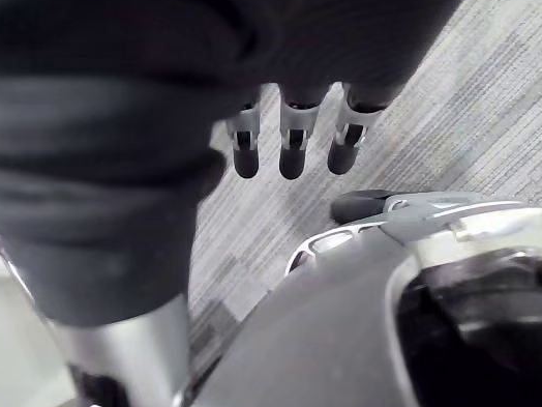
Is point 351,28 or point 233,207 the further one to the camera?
point 233,207

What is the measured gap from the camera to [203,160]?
6.4 centimetres

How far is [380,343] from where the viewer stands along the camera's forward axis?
0.08 metres

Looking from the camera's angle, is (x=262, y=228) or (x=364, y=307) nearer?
(x=364, y=307)

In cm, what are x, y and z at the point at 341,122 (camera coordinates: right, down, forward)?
(3.4, -3.9, 16.0)

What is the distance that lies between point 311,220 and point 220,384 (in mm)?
570

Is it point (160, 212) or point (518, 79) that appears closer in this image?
point (160, 212)

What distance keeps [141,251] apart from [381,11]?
0.07 meters

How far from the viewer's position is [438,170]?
0.57 meters

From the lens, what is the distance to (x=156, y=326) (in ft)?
0.24

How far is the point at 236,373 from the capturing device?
87 mm

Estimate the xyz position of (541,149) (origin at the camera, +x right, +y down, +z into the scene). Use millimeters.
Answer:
(416, -81, 524)

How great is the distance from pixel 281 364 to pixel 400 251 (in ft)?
0.17

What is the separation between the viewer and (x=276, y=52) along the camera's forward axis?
0.07 metres

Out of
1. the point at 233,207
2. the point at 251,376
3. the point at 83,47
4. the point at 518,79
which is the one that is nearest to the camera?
the point at 83,47

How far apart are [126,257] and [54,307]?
2.3 centimetres

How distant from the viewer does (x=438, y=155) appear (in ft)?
1.88

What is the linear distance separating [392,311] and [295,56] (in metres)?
0.07

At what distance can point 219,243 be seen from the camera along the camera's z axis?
2.389ft

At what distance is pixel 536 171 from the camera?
52.6 centimetres

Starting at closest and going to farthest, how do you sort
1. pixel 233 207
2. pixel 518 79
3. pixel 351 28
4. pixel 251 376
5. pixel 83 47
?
pixel 83 47
pixel 351 28
pixel 251 376
pixel 518 79
pixel 233 207

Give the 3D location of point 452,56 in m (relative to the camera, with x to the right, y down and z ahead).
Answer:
(0.301, -0.243, 0.570)

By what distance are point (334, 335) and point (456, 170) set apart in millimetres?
569
